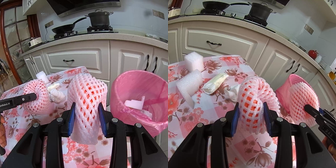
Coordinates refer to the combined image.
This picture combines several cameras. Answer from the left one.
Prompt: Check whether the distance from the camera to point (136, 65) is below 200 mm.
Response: no

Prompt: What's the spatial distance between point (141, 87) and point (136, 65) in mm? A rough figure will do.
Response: 227

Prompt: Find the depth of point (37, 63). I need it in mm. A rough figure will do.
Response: 985

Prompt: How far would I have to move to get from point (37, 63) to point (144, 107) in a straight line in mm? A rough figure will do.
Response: 1262

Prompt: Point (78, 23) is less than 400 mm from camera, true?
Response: no

